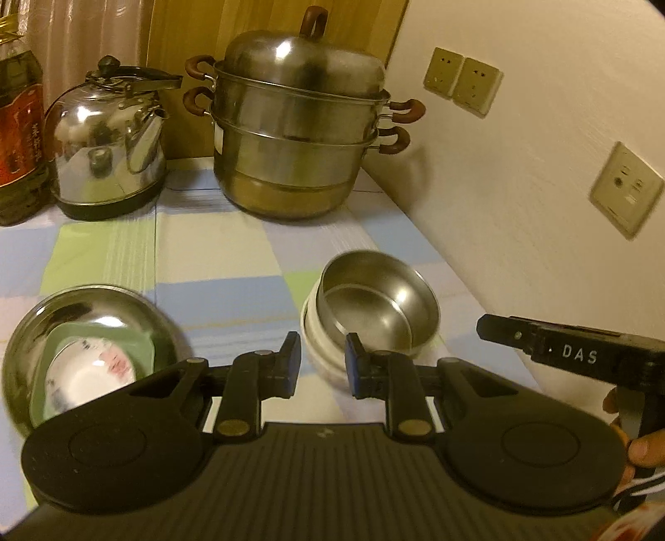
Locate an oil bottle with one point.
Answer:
[16, 137]

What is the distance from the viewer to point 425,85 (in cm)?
52.1

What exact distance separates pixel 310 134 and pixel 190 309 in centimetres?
27.7

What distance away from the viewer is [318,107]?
37.8 centimetres

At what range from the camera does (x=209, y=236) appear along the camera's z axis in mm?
438

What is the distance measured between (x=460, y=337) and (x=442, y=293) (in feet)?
0.277

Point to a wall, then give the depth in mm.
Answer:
(519, 187), 388 mm

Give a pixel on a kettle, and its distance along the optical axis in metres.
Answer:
(106,146), 0.353 metres

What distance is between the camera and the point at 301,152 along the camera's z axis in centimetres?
41.7

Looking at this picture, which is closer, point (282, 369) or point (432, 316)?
point (282, 369)

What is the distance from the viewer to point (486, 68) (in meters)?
0.387

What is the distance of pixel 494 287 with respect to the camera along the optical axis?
448 mm

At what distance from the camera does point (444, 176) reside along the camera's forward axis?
526 millimetres

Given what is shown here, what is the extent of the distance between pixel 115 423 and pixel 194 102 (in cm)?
52.2

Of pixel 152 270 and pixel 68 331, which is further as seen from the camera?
pixel 152 270

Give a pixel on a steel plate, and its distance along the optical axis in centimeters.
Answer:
(83,304), 27.4 centimeters

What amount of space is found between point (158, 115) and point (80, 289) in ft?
0.762

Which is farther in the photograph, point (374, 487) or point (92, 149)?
point (92, 149)

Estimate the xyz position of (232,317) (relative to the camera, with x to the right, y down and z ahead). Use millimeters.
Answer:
(-107, 63, 349)

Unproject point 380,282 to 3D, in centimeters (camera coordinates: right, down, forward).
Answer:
(5.8, 2.0, 31.8)

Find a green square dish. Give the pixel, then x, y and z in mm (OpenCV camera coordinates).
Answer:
[137, 350], at (-199, 92, 280)

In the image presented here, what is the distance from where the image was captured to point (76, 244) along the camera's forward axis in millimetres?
357

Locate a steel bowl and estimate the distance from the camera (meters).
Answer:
(380,300), 0.321 meters
